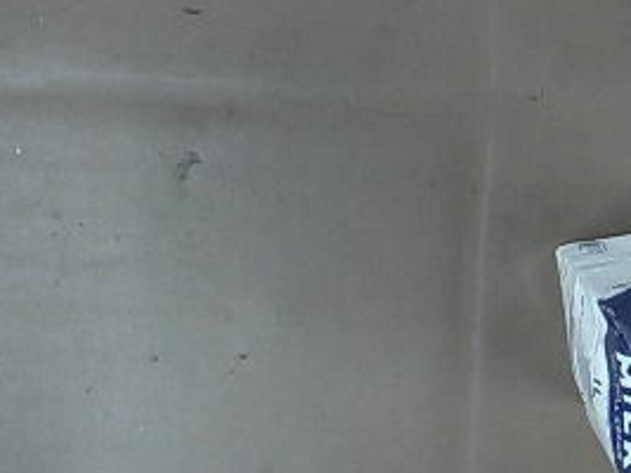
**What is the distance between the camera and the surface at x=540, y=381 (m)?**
It's 0.454 m away.

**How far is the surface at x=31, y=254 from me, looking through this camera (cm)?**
Estimated at 46.8 cm.

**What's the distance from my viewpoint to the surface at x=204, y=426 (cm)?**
Roughly 47.0 cm.

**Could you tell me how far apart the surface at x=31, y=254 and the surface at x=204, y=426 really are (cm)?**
Estimated: 10.1 cm.

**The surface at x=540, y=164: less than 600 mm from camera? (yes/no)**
yes

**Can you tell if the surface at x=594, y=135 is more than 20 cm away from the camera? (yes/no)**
yes

